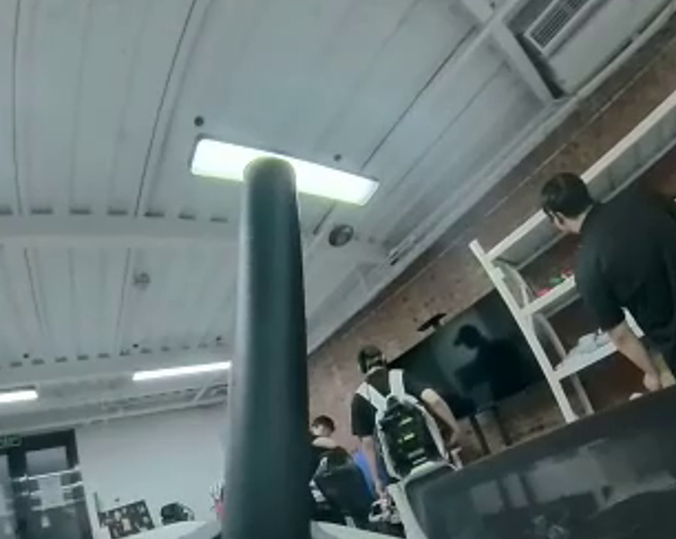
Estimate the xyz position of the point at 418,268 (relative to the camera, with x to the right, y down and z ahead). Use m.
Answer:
(0.833, -0.025, 3.591)

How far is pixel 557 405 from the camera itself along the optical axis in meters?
2.383

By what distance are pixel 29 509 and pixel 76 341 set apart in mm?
3081

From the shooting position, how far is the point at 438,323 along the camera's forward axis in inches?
115.40

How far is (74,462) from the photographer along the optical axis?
3432 millimetres

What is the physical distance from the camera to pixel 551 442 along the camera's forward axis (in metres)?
0.481

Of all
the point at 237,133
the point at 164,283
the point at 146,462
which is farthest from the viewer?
the point at 146,462

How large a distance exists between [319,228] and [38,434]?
5107mm

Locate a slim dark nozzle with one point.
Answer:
(261, 429)

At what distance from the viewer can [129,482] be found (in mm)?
3617

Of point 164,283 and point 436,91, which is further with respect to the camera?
point 164,283

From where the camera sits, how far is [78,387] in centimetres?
338.8

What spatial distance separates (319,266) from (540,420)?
2.545m

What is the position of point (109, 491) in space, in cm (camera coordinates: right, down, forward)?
(-325.9, 309.8, 339.2)

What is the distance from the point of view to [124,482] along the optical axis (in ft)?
11.773

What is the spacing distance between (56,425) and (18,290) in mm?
3021

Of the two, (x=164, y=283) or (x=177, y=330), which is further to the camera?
(x=177, y=330)

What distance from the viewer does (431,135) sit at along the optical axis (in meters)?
2.826
